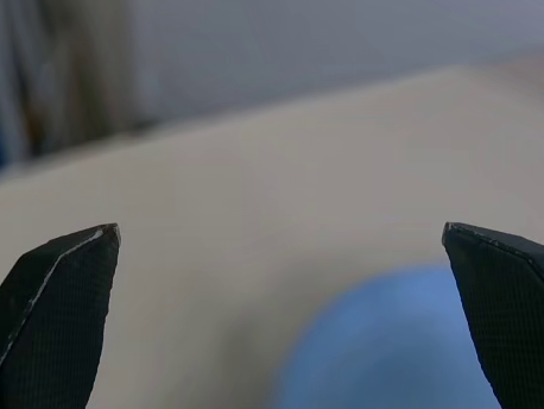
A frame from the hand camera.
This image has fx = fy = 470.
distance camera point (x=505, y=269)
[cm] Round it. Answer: 8 centimeters.
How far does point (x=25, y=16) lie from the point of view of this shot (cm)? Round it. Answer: 86 centimeters.
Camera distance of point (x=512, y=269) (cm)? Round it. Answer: 8 centimeters.
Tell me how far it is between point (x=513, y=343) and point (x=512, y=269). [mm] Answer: 12 millimeters.
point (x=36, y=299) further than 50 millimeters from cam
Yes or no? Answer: Yes.
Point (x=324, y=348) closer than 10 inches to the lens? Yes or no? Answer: Yes.
